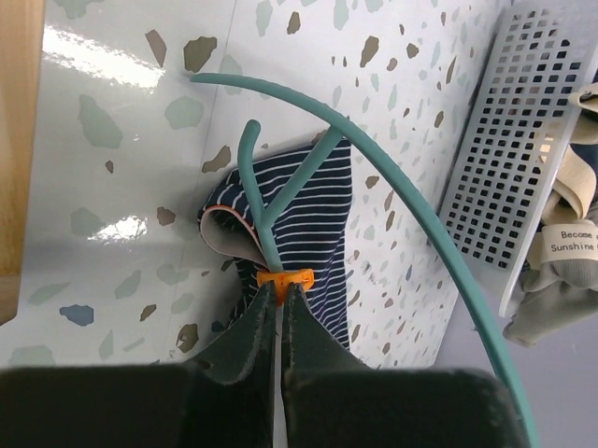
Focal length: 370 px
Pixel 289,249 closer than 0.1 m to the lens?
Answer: No.
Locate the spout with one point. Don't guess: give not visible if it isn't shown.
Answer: not visible
